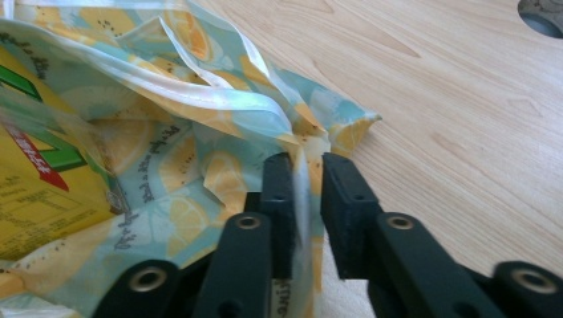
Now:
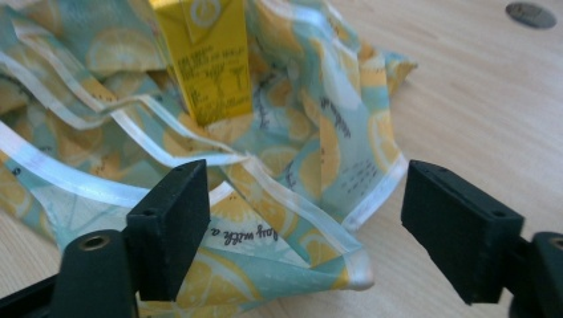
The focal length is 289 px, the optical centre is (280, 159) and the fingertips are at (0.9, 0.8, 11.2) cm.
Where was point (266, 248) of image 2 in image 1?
out of view
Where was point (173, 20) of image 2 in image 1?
out of view
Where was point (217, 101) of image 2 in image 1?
[25, 230]
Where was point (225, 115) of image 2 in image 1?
[60, 236]
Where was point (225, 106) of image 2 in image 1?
[50, 230]
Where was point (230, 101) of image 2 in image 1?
[56, 223]
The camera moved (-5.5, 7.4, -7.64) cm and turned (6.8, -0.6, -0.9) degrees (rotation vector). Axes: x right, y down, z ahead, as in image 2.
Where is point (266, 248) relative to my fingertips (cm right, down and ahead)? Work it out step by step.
Match in image 1: out of view, so can't triangulate
Estimated depth: about 12.7 cm
Right of the camera = (x - centre x) * depth / focal length = (266 - 280) * 12.7 / 289 = -0.6 cm
Down from the camera = (y - centre y) * depth / focal length = (248 - 159) * 12.7 / 289 = 3.9 cm
Offset = (right, down, depth) - fingertips = (-0.6, 3.9, 12.7) - (0.9, 0.8, 11.2) = (-1.5, 3.1, 1.5) cm
Between the fingers? no
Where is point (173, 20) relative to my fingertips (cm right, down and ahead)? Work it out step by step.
Match in image 1: out of view, so can't triangulate
Estimated depth: about 12.6 cm
Right of the camera = (x - centre x) * depth / focal length = (173 - 280) * 12.6 / 289 = -4.7 cm
Down from the camera = (y - centre y) * depth / focal length = (20 - 159) * 12.6 / 289 = -6.1 cm
Offset = (right, down, depth) - fingertips = (-4.7, -6.1, 12.6) - (0.9, 0.8, 11.2) = (-5.6, -6.9, 1.4) cm
Between the fingers? no
